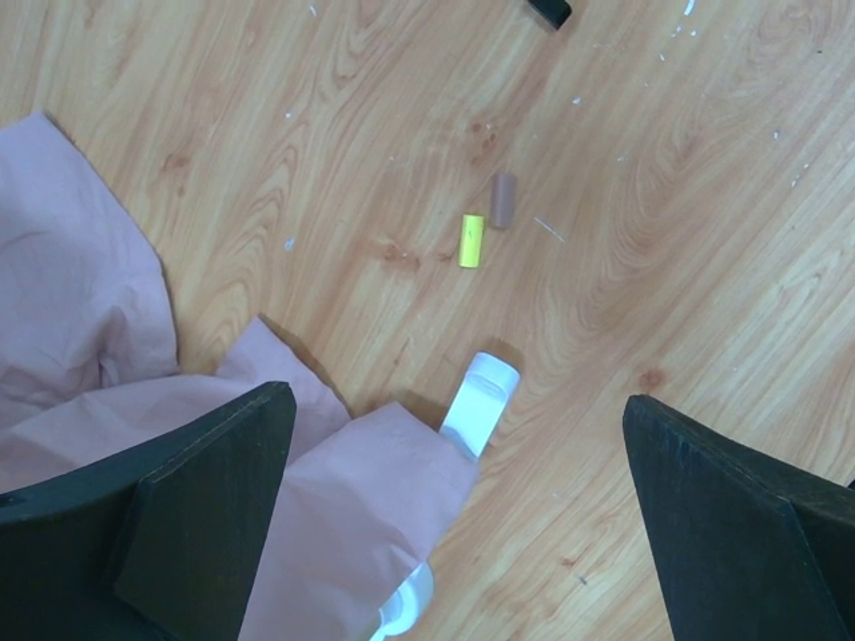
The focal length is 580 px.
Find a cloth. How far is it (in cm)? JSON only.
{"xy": [32, 381], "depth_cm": 41.1}
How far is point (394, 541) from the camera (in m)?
0.325
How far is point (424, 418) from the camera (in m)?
0.380
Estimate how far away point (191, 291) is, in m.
0.420
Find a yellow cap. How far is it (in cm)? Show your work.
Location: (473, 221)
Edges: (467, 268), (474, 213)
Size in the image = √((474 − 467)² + (268 − 213)²) = 55 px
Actual size ≈ 3.2 cm
Distance from the camera = focal length × actual size / size in the image = 580 × 3.2 / 55 = 33.7 cm
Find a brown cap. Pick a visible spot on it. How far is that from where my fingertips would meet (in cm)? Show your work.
Where the fingertips would meet: pixel (454, 398), depth ≈ 14.9 cm
Brown cap: pixel (504, 180), depth ≈ 32.7 cm
Forward = object depth − fingertip depth = 32.7 − 14.9 = 17.8 cm
Right of the fingertips ≈ 2.7 cm
Down from the fingertips ≈ -10.1 cm
Straight-line distance = √(forward² + right² + down²) = √(17.8² + 2.7² + (-10.1)²) = 20.6 cm
